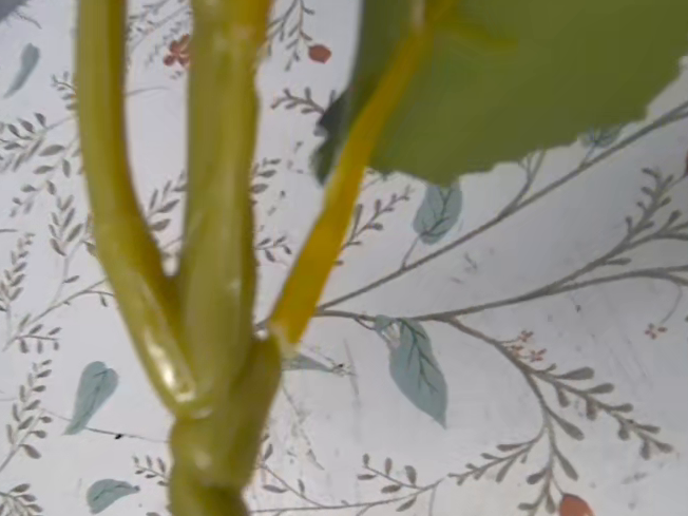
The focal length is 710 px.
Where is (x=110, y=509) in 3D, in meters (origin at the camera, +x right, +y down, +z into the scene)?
(-0.089, 0.089, 0.250)

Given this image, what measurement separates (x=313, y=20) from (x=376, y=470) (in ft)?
0.54

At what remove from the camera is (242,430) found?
0.222ft

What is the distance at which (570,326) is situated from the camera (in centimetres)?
22.6

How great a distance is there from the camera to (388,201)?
259 millimetres

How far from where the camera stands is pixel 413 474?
0.732ft

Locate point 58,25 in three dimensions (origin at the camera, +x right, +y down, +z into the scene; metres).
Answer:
(-0.141, -0.104, 0.347)

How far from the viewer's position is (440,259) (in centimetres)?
24.6

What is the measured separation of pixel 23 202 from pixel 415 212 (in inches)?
7.17

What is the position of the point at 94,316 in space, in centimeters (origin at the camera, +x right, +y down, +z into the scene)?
(-10.5, 2.3, 28.3)

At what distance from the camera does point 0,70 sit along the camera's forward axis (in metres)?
0.35

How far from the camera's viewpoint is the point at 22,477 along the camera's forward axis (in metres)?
0.27

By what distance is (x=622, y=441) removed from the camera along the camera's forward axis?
0.691ft

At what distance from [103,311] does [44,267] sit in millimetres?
41

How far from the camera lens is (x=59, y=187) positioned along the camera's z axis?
1.024 feet

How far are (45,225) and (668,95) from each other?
238 mm
